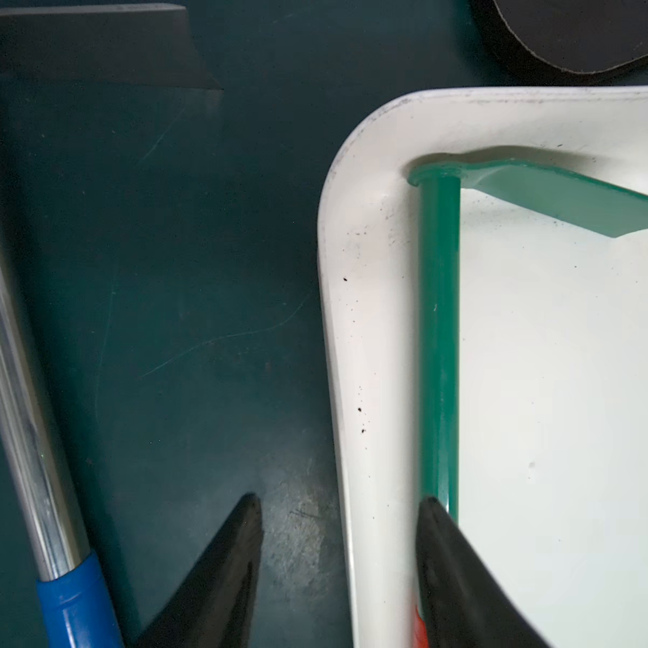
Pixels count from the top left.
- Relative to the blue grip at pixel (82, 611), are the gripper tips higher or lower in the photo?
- higher
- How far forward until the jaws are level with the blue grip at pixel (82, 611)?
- approximately 1.3 in
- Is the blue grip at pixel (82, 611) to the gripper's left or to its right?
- left
